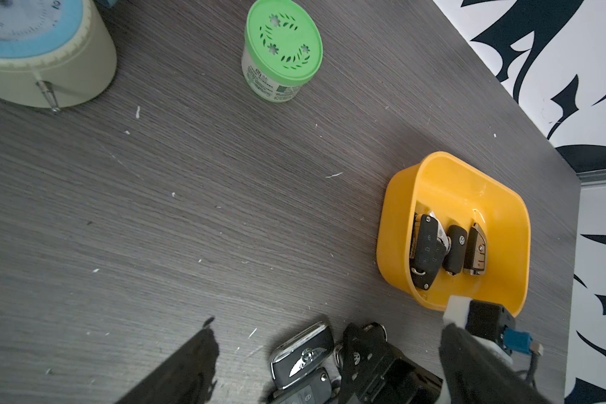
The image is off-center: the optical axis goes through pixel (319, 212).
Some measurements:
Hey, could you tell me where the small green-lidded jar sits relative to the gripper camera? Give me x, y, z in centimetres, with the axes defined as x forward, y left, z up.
[20.7, 3.7, 12.6]

